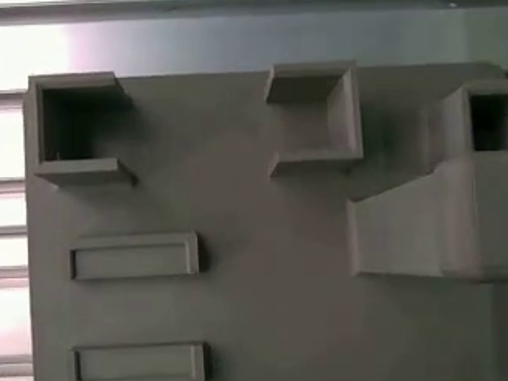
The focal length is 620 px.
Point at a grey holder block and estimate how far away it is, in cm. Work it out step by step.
Pixel: (494, 215)
Edges: (462, 156), (466, 279)
Size in pixels = sqrt((466 - 462)**2 + (279 - 156)**2) = 123 px
Physical size ~ 2.7 cm
Depth = focal length * physical size / size in pixels = 620 * 2.7 / 123 = 13.6 cm
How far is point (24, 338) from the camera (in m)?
0.272
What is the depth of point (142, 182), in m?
0.270
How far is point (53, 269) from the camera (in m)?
0.268
